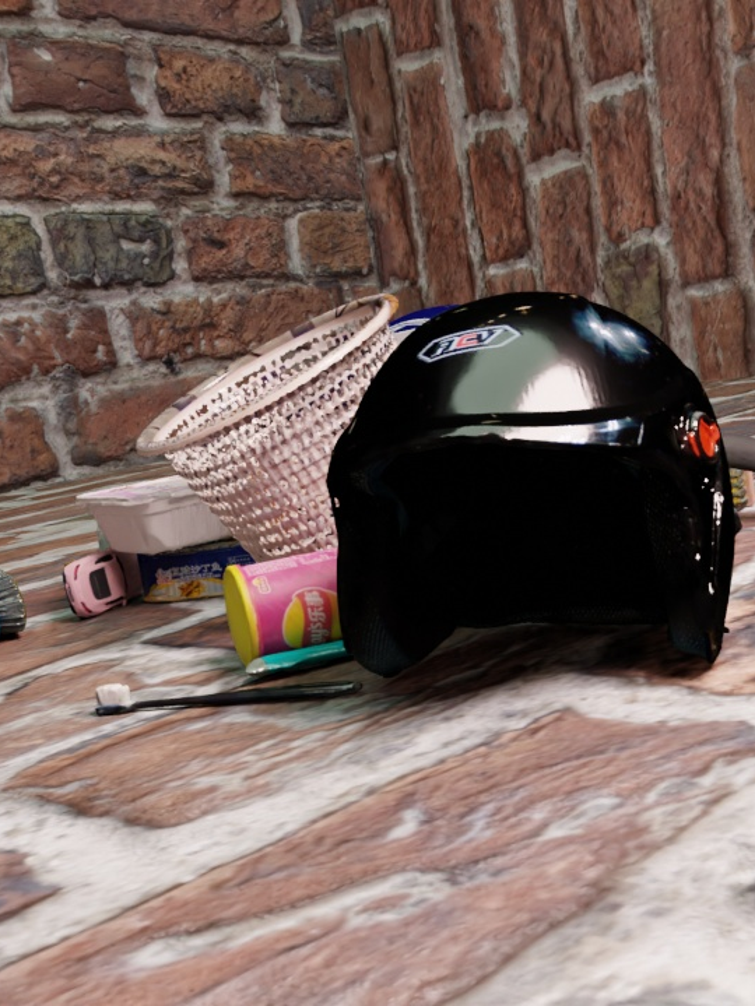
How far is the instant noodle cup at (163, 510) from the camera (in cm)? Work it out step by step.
Edges: (77, 497), (231, 536)
Physical size: about 14.9 cm
Size in the image = sqrt((231 - 77)^2 + (536 - 497)^2) = 159 px
Focal length: about 1280 px
Depth = focal length * physical size / size in the image = 1280 * 14.9 / 159 = 119.9 cm
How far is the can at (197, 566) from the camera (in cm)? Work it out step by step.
Edges: (128, 583), (254, 560)
Physical size: about 12.0 cm
Size in the image = sqrt((254 - 128)^2 + (583 - 560)^2) = 128 px
Depth = focal length * physical size / size in the image = 1280 * 12.0 / 128 = 120.0 cm
